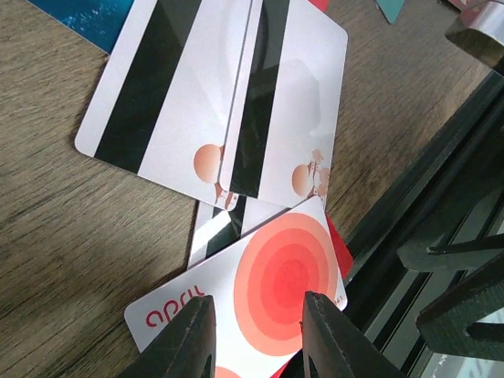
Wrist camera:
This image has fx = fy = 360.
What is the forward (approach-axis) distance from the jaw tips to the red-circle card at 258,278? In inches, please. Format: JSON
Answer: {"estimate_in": 1.2}
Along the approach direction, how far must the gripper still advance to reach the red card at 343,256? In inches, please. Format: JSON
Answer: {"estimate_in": 2.4}
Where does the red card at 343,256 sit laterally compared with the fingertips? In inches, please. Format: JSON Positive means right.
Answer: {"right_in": 1.5}
